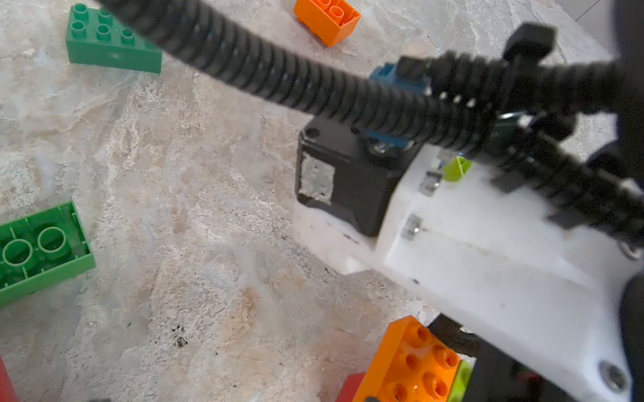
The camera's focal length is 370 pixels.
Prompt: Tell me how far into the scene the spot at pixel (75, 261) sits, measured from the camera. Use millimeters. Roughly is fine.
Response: The camera sees the spot at pixel (75, 261) at a depth of 158 mm.

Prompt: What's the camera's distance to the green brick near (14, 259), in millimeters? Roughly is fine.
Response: The camera sees the green brick near (14, 259) at a depth of 152 mm.

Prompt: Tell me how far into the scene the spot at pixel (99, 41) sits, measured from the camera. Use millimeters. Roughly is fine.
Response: The spot at pixel (99, 41) has a depth from the camera of 218 mm.

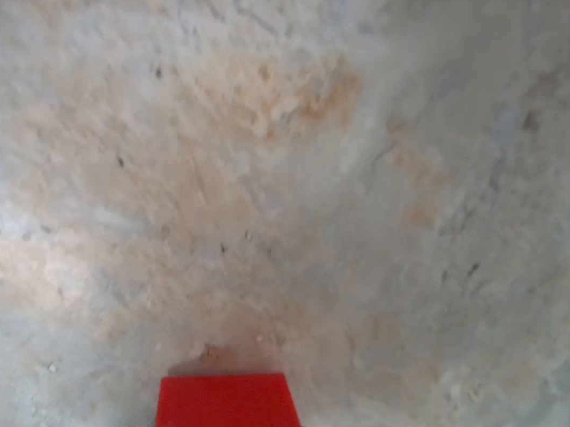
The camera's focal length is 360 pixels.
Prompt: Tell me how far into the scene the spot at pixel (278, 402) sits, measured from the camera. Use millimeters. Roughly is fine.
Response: The camera sees the spot at pixel (278, 402) at a depth of 86 mm.

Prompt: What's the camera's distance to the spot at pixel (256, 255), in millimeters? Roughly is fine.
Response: The camera sees the spot at pixel (256, 255) at a depth of 89 mm.

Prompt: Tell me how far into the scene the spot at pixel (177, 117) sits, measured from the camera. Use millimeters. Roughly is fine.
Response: The spot at pixel (177, 117) has a depth from the camera of 77 mm.

